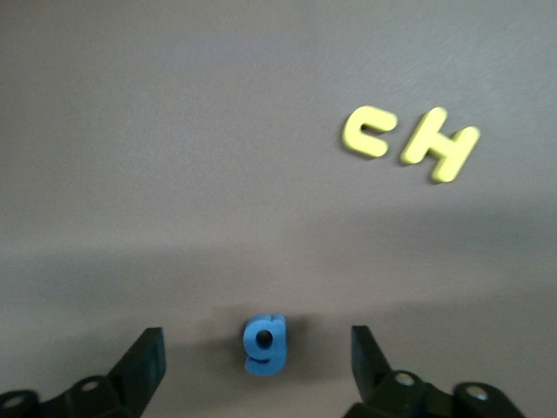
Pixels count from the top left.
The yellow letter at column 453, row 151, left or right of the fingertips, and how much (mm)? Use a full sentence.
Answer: The off-center distance of the yellow letter at column 453, row 151 from the gripper centerline is 104 mm right.
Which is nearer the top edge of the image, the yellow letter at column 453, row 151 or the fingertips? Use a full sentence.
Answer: The yellow letter at column 453, row 151 is closer to the top edge than the fingertips.
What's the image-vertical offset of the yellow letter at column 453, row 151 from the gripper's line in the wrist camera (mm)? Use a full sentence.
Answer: To line the gripper up with the yellow letter at column 453, row 151 in its own frame, it must move 89 mm up.
